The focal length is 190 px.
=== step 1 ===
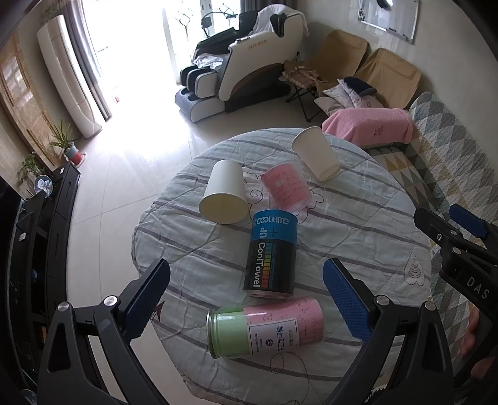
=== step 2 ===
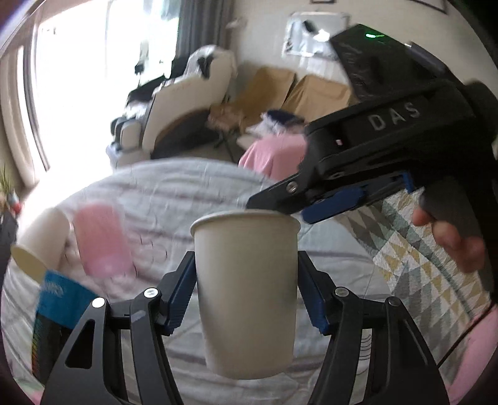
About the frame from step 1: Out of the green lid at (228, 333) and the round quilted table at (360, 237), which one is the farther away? the round quilted table
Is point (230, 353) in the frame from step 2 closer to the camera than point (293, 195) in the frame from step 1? yep
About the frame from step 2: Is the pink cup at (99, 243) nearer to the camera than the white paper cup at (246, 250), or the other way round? the white paper cup
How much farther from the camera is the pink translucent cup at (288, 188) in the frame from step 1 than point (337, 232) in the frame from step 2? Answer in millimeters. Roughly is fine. 42 millimeters
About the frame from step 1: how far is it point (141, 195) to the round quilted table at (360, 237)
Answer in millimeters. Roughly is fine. ~1307 millimeters
